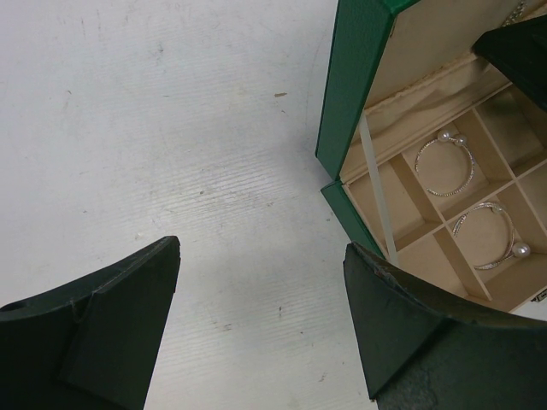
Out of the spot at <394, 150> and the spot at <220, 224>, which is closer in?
the spot at <394, 150>
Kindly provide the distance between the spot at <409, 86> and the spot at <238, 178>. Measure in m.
approximately 0.170 metres
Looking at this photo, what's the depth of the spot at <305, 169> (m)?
approximately 0.328 metres
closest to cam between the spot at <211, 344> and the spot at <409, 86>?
the spot at <409, 86>
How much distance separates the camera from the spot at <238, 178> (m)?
approximately 0.323 metres
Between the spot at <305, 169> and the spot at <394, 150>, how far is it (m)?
approximately 0.093 metres
